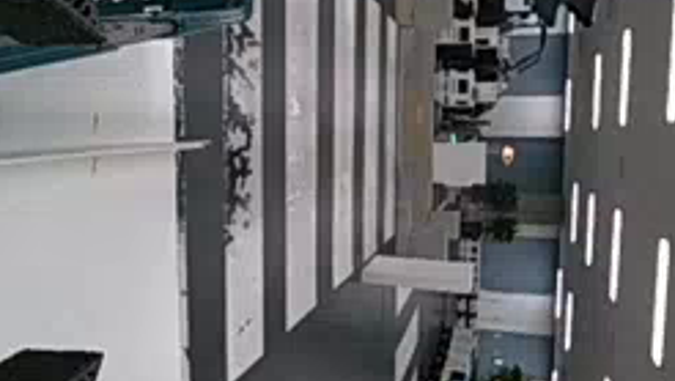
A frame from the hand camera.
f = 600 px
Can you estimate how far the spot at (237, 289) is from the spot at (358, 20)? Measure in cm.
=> about 274.4 cm
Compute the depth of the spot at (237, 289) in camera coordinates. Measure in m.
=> about 2.623 m
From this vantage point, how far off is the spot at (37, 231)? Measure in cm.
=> about 46.2 cm
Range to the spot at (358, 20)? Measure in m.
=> about 4.641 m
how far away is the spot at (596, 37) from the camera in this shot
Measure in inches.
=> about 390.9 in
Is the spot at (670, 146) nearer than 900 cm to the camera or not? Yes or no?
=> yes
